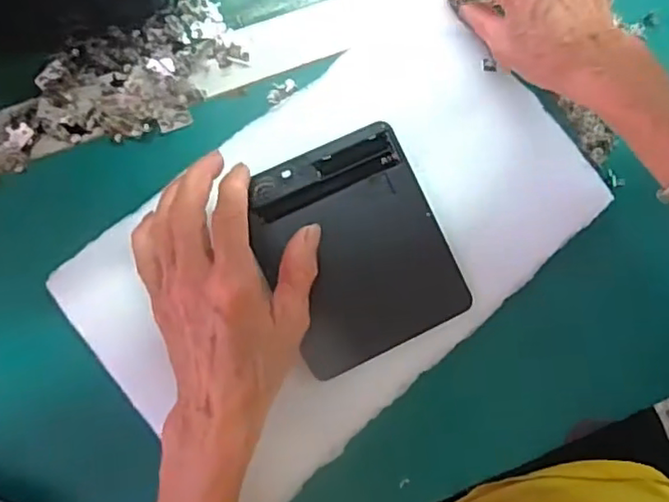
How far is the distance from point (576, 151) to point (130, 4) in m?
0.306

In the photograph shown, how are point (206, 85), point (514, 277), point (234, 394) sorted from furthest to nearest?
point (206, 85)
point (514, 277)
point (234, 394)

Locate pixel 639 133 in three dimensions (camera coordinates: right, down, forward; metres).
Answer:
(0.171, -0.066, 0.333)

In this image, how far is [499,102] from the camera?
417 millimetres

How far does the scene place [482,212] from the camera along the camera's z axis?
1.338 feet

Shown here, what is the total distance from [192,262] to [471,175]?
7.18 inches

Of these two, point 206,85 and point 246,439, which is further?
point 206,85

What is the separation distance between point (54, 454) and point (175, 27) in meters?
0.288

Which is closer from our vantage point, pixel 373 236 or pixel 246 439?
pixel 246 439

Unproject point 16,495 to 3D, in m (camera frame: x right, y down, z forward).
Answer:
(-0.190, 0.150, 0.424)

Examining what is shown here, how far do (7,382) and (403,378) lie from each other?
0.802ft

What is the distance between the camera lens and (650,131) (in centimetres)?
32.9

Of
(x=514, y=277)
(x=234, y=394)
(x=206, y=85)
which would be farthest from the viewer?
(x=206, y=85)

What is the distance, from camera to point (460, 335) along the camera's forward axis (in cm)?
40.2

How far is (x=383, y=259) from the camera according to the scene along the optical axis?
40.6 centimetres

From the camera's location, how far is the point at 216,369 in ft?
1.150

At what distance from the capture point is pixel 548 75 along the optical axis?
0.356 meters

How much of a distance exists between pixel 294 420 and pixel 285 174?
0.153 metres

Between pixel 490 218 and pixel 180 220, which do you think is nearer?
pixel 180 220

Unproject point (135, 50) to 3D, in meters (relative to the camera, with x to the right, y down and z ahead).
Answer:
(-0.129, -0.133, 0.455)

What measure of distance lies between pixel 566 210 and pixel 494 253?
0.193ft

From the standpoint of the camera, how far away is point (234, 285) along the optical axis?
34.3 centimetres

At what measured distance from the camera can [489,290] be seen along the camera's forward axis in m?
0.401
